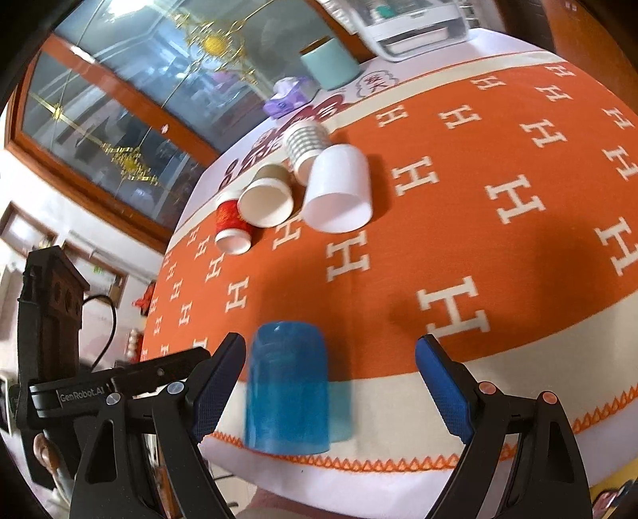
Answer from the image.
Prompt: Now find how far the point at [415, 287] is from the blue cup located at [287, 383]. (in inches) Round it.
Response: 5 inches.

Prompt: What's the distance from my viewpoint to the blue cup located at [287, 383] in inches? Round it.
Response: 6 inches.

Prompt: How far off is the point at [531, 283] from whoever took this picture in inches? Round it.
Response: 5 inches.

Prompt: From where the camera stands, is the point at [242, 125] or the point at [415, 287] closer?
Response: The point at [415, 287].

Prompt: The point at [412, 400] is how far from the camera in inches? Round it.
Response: 6 inches.

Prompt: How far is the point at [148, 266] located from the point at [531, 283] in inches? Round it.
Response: 80 inches.

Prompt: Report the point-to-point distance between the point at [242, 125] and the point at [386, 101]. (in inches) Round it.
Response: 25 inches.

